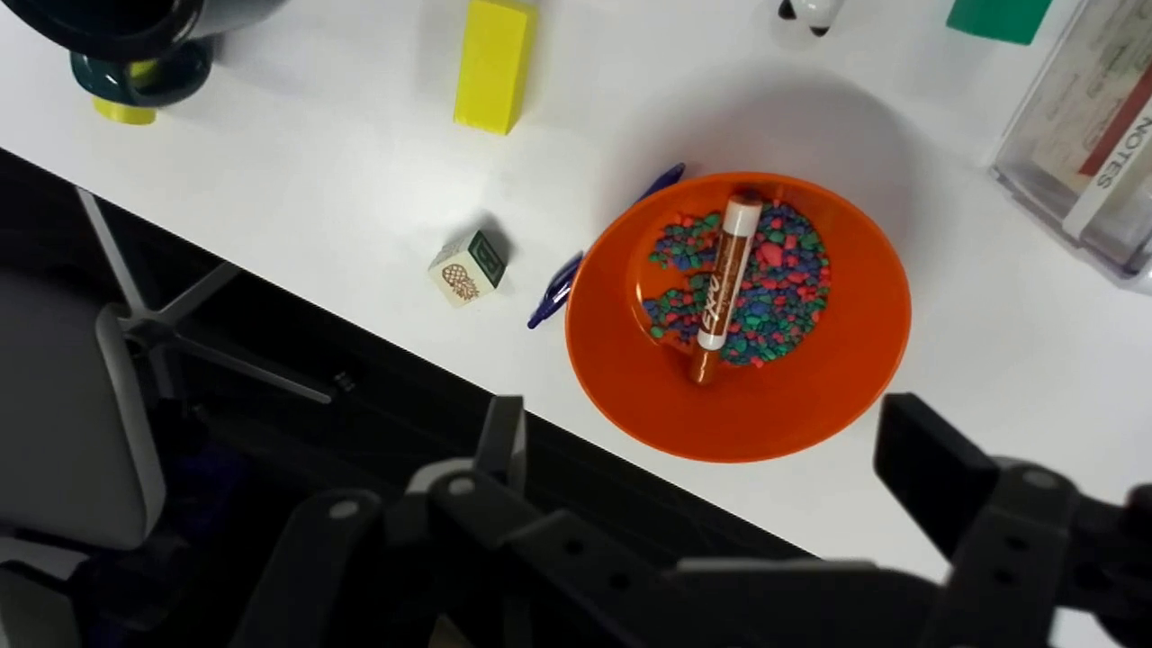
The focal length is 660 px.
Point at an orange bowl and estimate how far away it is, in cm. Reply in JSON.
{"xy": [774, 408], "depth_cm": 39.8}
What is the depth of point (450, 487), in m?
0.11
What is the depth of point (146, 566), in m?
1.00
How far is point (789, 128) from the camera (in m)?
0.35
